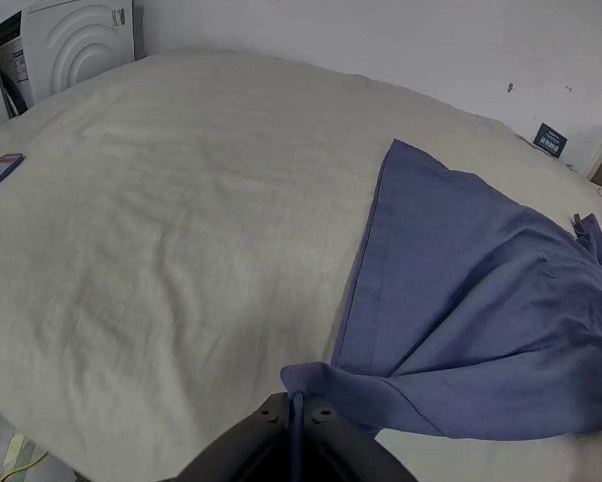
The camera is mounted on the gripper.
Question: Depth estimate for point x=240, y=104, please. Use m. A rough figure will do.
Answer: 0.48 m, roughly.

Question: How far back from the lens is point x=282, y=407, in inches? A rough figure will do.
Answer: Estimated at 3 in.

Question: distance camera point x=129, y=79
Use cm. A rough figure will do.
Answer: It's 60 cm away.

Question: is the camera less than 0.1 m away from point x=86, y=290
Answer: Nope

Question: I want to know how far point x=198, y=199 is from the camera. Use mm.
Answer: It's roughly 283 mm from the lens.

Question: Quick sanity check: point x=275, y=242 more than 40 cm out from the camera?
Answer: Nope

